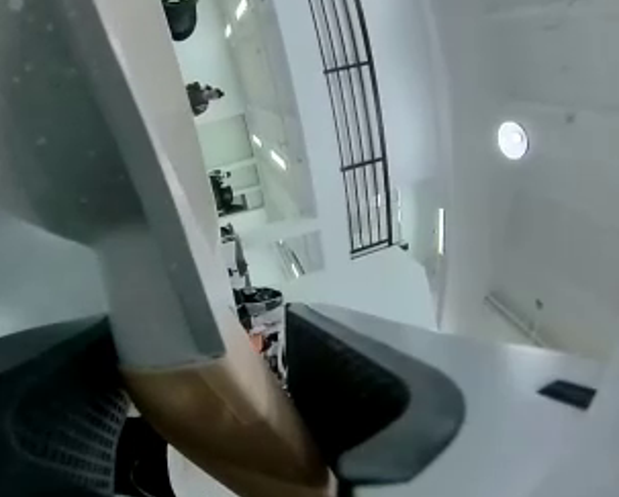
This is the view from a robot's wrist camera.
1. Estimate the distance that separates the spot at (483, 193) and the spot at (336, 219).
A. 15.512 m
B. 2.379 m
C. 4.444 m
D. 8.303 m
B. 2.379 m
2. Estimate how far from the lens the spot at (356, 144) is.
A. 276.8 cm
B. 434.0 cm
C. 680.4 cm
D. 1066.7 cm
B. 434.0 cm
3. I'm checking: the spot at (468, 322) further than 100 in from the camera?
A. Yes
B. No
A. Yes
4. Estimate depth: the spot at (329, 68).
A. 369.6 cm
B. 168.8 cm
A. 369.6 cm
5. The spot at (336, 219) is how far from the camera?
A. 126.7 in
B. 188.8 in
B. 188.8 in
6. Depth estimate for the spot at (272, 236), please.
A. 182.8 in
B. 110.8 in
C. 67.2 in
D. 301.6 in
A. 182.8 in
